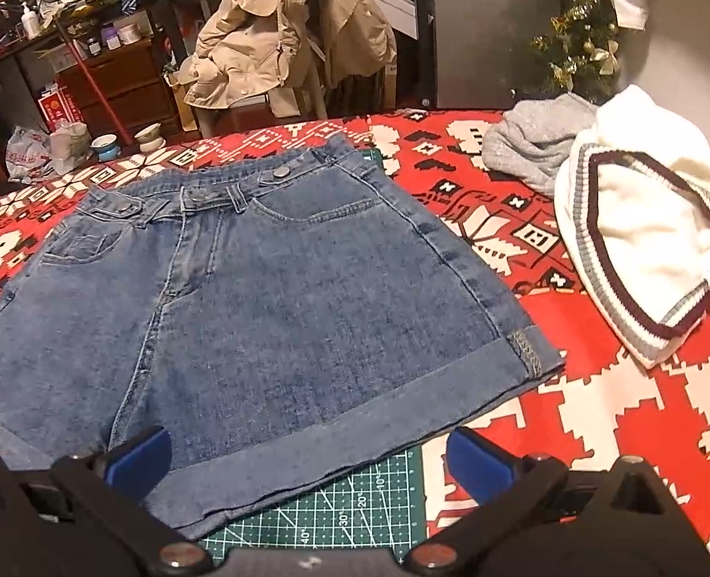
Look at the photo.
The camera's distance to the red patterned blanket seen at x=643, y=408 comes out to 22.3 centimetres.
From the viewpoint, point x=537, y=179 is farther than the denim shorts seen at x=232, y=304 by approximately 7.9 centimetres.
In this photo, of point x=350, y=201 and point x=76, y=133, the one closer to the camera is point x=350, y=201.
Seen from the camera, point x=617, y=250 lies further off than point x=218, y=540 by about 9.2 centimetres.
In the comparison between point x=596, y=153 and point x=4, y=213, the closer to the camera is point x=596, y=153.
